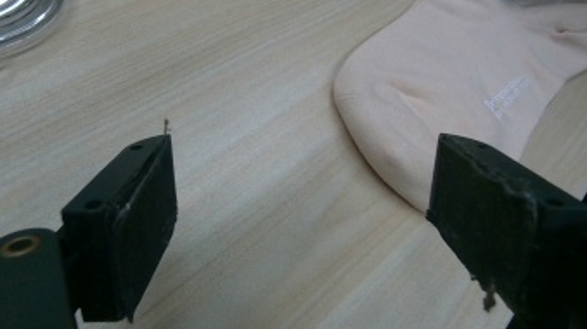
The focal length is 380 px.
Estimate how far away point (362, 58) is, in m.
0.176
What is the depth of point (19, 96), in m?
0.128
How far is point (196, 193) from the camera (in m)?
0.125
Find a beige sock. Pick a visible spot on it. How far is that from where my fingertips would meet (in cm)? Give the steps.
Where the fingertips would meet: at (307, 155), depth ≈ 11.4 cm
Beige sock: at (459, 73), depth ≈ 18.7 cm
Ahead = object depth - fingertip depth = 18.7 - 11.4 = 7.3 cm
Right of the fingertips ≈ 8.2 cm
Down from the fingertips ≈ -3.6 cm
Total distance = √(ahead² + right² + down²) = √(7.3² + 8.2² + (-3.6)²) = 11.6 cm
